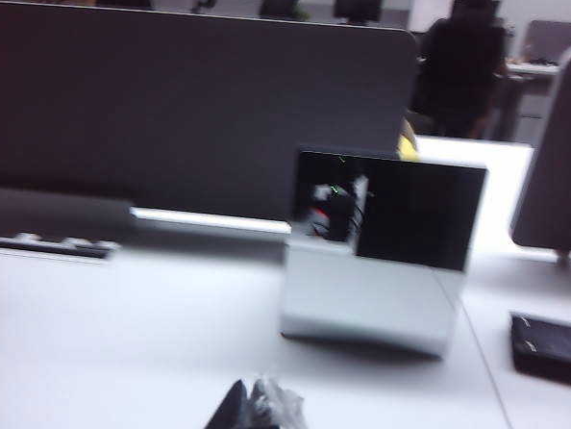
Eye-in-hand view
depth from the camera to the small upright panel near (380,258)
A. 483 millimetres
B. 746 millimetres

A.

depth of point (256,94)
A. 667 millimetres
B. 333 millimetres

A.

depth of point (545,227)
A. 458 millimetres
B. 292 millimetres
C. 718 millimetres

C.

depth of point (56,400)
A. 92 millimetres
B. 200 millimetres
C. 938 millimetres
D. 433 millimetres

D.

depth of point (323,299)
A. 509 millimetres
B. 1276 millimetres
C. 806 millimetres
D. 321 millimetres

A.

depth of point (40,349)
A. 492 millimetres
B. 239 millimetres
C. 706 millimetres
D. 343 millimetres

A.

